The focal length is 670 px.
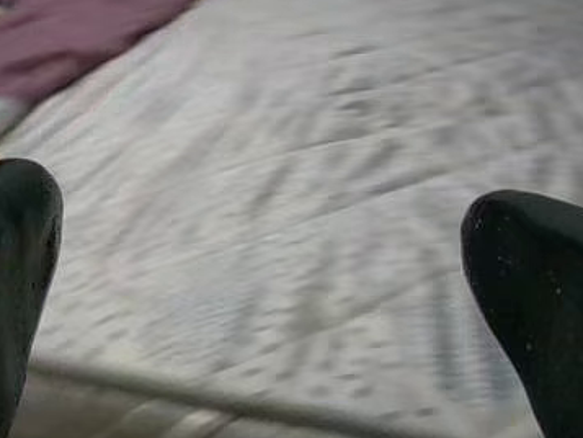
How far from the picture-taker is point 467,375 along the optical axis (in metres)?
0.36

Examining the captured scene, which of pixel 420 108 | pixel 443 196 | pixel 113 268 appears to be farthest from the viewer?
pixel 420 108

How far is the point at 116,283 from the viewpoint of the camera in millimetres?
411

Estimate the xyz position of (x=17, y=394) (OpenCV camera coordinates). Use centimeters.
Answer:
(-3.6, 2.3, 8.6)

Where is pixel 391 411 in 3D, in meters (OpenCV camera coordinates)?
(0.047, 0.093, 0.337)

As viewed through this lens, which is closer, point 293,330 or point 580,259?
point 580,259

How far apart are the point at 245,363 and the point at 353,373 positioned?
0.06 metres

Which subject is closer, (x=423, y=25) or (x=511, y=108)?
(x=511, y=108)

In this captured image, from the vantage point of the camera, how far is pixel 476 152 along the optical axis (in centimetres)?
58.0

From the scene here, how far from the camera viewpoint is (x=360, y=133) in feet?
2.00

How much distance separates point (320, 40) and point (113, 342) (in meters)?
0.58

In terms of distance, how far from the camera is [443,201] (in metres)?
0.51

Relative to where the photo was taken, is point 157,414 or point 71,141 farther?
point 71,141

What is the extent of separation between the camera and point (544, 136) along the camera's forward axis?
60.9 cm

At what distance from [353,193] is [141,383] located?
0.767ft

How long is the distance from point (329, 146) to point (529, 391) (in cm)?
50.0

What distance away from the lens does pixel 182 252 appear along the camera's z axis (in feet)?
1.45

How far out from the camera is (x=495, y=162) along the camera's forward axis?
565mm

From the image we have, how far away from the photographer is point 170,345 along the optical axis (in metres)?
0.37

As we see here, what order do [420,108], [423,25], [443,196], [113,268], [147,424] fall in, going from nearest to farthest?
1. [147,424]
2. [113,268]
3. [443,196]
4. [420,108]
5. [423,25]

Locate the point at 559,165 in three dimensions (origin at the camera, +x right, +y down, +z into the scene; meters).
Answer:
(0.216, -0.044, 0.562)

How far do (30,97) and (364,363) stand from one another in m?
0.45

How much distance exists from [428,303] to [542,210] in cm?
32.1
